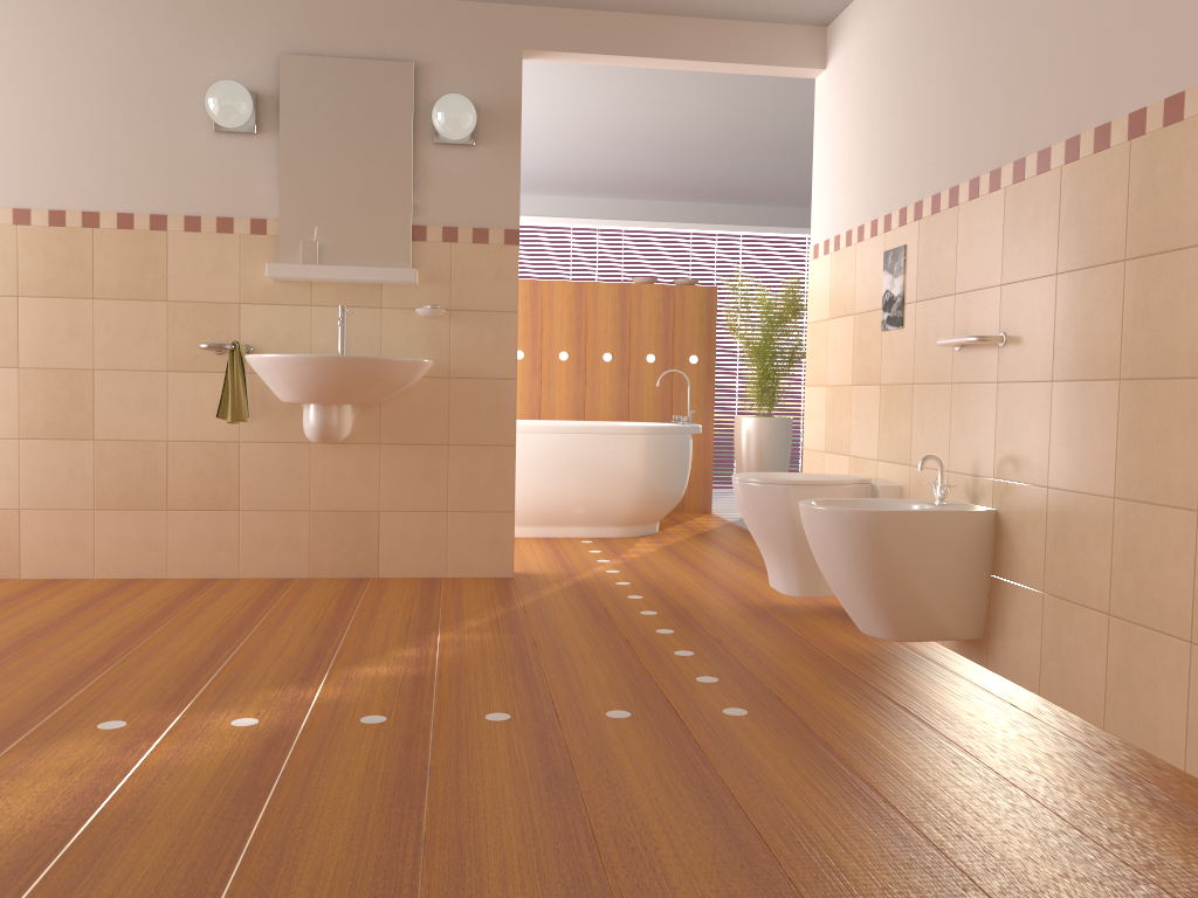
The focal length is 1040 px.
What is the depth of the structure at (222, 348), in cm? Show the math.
Edge pixels: (199, 348), (253, 349)
True size ≈ 19.8 cm
Size in pixels = √((253 − 199)² + (349 − 348)²) = 54 px
Distance = focal length × true size / size in pixels = 1040 × 19.8 / 54 = 381.3 cm
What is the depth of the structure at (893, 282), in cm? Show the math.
Edge pixels: (895, 247), (892, 329)
True size ≈ 28.2 cm
Size in pixels = √((895 − 892)² + (329 − 247)²) = 82 px
Distance = focal length × true size / size in pixels = 1040 × 28.2 / 82 = 357.7 cm
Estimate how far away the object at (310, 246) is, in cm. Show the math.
Edge pixels: (315, 225), (315, 264)
True size ≈ 14.9 cm
Size in pixels = 264 − 225 = 39 px
Distance = focal length × true size / size in pixels = 1040 × 14.9 / 39 = 397.3 cm
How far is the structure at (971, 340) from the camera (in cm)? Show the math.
Edge pixels: (938, 345), (1006, 338)
True size ≈ 19.6 cm
Size in pixels = √((1006 − 938)² + (345 − 338)²) = 68 px
Distance = focal length × true size / size in pixels = 1040 × 19.6 / 68 = 299.8 cm
